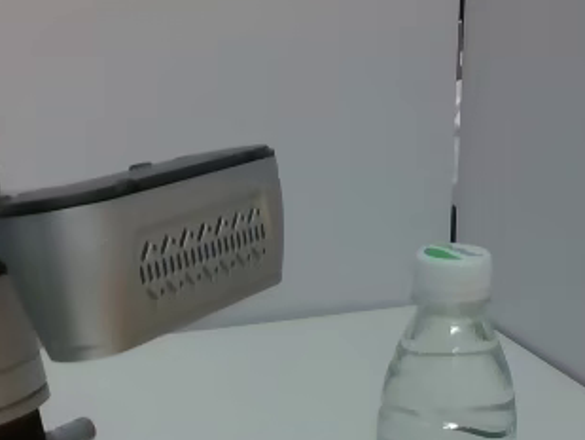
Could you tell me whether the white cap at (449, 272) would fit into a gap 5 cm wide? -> Yes
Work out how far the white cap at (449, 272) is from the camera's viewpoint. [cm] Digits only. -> 45.1
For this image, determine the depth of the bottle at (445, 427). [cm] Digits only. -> 47.0
